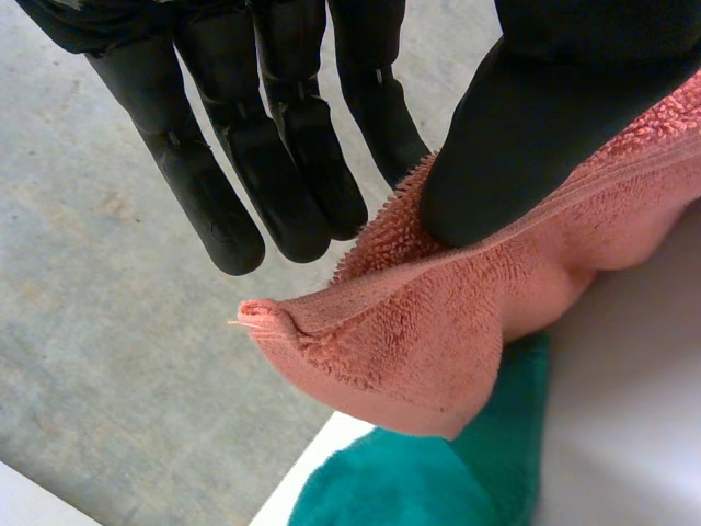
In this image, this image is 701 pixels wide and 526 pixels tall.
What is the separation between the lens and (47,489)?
0.53m

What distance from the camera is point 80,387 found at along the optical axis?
54.3 cm

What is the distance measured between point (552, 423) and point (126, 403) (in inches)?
20.14

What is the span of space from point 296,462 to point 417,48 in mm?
642

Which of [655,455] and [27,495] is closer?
[655,455]

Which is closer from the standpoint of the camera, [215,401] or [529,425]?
[529,425]

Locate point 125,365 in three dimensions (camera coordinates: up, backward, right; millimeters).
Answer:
(-128, -556, -294)

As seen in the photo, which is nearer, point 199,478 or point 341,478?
point 341,478

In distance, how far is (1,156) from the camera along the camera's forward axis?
0.53 metres

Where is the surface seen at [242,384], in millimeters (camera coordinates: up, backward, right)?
(-162, -591, -150)

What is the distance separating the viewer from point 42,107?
0.54 m

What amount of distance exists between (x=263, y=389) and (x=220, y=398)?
58 mm

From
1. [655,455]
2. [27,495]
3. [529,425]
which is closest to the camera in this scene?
[655,455]

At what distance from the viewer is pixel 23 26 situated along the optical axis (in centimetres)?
53.4

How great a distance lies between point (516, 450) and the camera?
0.919 ft

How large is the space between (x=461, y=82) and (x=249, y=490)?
0.69 metres

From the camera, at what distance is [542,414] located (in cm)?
28.9

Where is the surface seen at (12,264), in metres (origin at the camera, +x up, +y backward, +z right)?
(0.003, -0.527, -0.419)

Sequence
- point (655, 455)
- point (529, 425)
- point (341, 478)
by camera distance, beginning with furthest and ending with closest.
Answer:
point (341, 478)
point (529, 425)
point (655, 455)

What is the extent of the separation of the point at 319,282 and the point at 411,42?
0.40 metres

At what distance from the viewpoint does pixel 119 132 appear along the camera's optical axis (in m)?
0.56

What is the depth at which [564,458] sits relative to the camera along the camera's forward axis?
0.26 m

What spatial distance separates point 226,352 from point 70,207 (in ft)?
0.89
